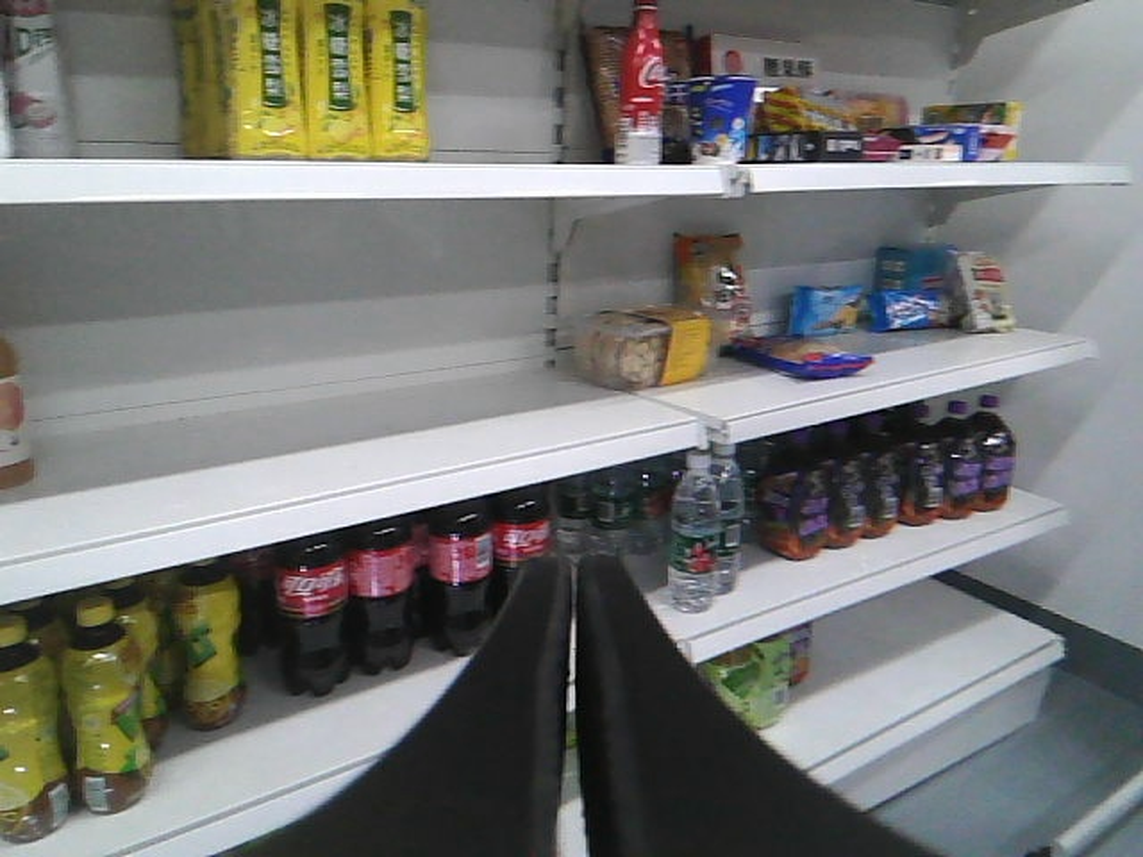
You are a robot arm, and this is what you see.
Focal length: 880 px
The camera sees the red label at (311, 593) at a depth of 0.96 meters.
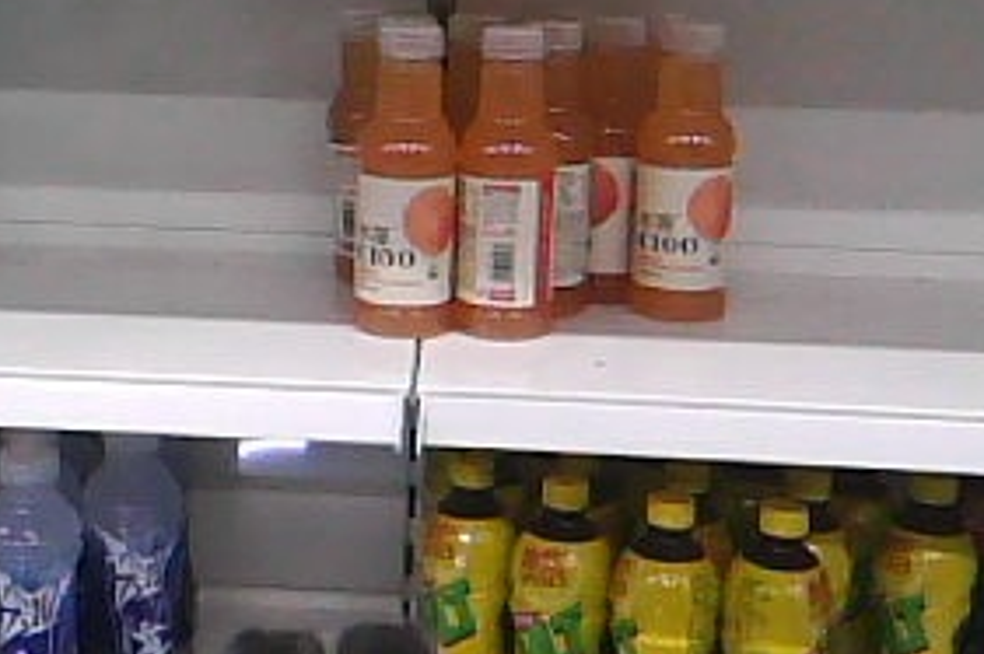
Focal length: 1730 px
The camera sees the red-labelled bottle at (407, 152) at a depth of 1.07 meters.
